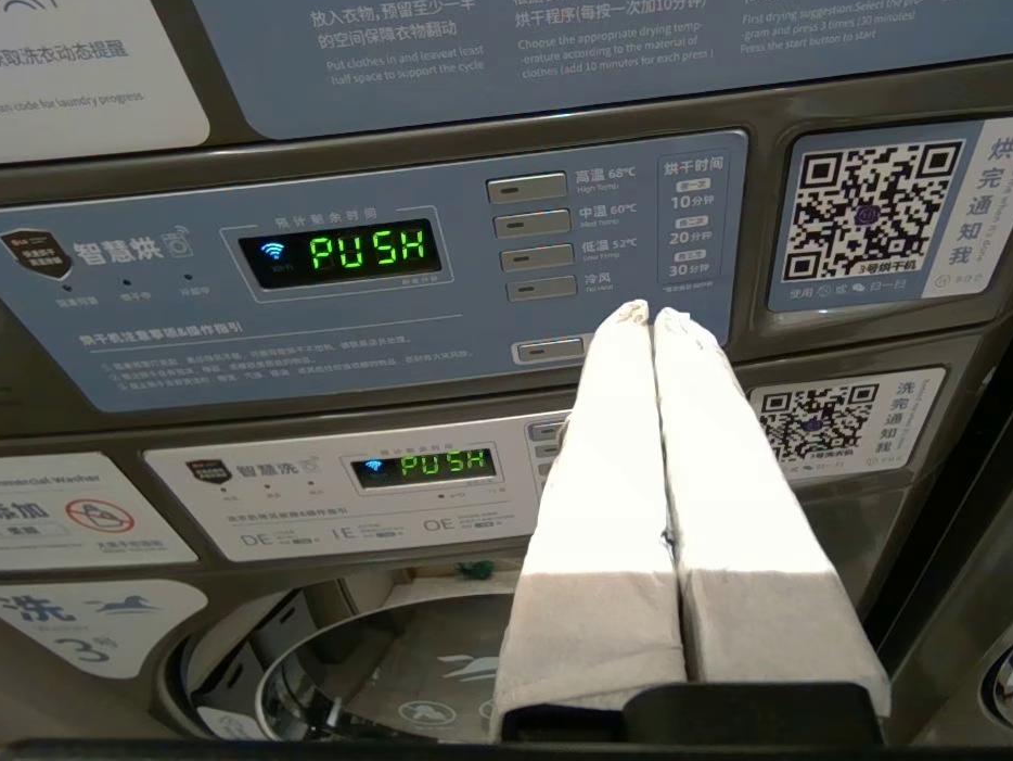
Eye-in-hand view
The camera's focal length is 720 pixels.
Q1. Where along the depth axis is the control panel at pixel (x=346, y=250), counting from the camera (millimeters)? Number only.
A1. 261

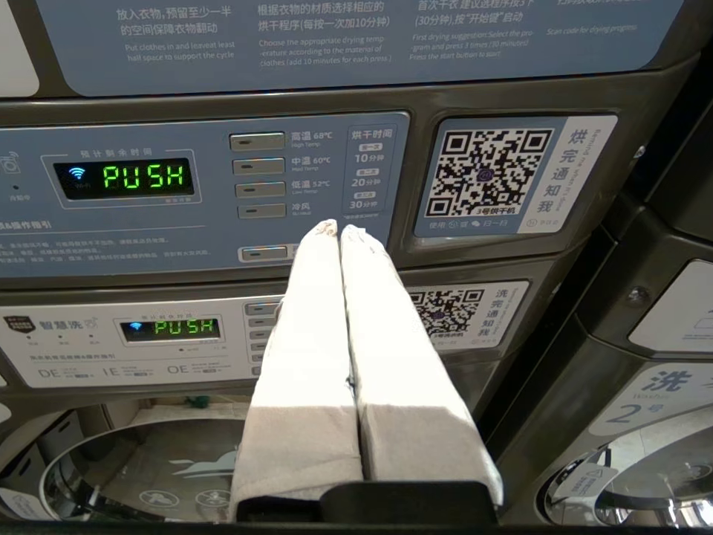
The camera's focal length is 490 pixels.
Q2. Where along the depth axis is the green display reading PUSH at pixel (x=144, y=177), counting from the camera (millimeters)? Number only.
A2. 255

